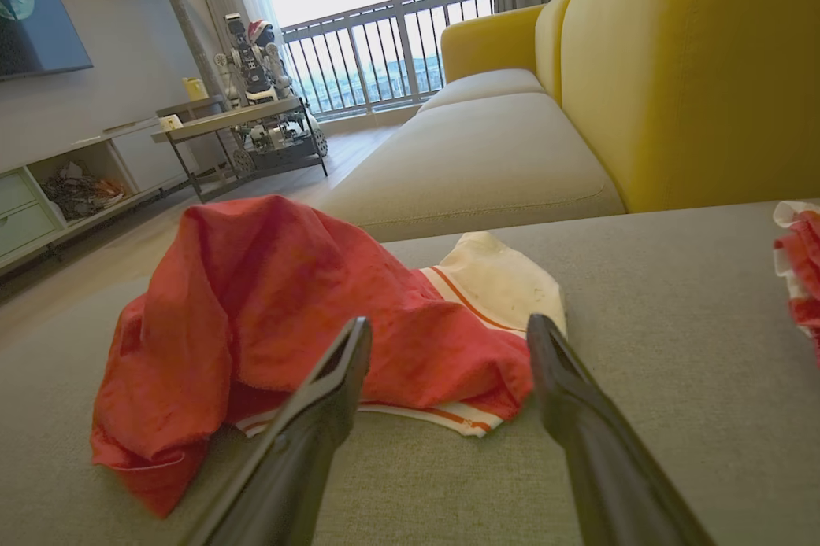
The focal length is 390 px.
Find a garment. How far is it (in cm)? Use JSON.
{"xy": [272, 271], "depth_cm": 20.3}
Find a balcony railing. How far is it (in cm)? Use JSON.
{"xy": [363, 57], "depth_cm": 305.8}
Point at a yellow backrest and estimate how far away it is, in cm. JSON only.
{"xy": [744, 84], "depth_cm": 39.4}
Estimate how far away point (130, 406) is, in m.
0.20
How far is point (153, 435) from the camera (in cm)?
18.9
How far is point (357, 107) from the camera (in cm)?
323.8
